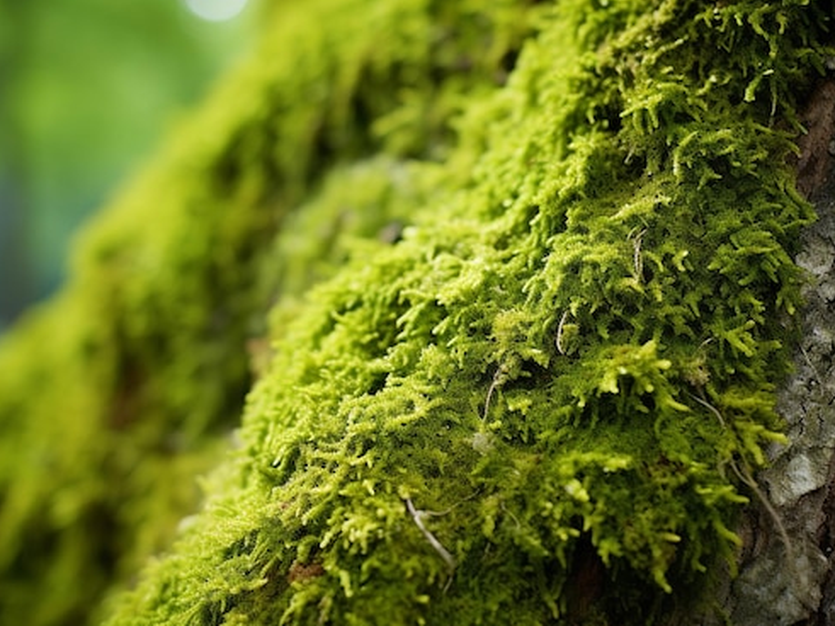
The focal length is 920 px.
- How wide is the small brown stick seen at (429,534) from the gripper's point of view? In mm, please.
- Approximately 2 millimetres.
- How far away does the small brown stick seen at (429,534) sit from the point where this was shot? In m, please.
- The small brown stick seen at (429,534) sits about 0.268 metres away.
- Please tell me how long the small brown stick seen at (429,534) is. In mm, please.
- It's about 25 millimetres long.
